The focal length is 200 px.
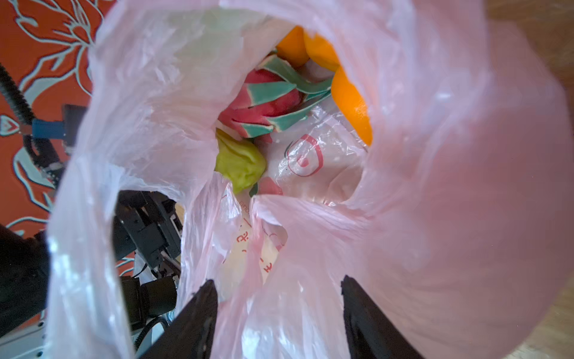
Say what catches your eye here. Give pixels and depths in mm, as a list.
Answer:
- dragon fruit [264, 102]: 201 mm
- green fruit [241, 163]: 242 mm

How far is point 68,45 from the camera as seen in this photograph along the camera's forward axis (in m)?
0.496

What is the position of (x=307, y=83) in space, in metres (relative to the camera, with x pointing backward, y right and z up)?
(-0.206, 0.028, 0.087)

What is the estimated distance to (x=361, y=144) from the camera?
199mm

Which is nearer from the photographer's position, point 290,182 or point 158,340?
point 158,340

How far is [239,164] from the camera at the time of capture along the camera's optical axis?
0.242 meters

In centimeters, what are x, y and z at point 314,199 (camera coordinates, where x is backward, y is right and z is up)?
(-22.8, 3.8, -2.8)

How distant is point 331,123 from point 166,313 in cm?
44.3

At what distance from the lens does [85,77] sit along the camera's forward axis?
52.1cm

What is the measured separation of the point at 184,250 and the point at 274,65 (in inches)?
7.72

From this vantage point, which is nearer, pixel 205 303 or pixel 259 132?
pixel 205 303

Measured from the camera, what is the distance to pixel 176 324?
6.7cm

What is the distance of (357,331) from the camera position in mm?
80

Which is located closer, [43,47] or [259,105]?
[259,105]

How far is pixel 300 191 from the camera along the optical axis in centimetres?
24.2

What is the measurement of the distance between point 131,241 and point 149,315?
10.35 inches

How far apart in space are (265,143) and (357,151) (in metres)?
0.125

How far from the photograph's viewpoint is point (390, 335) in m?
0.061
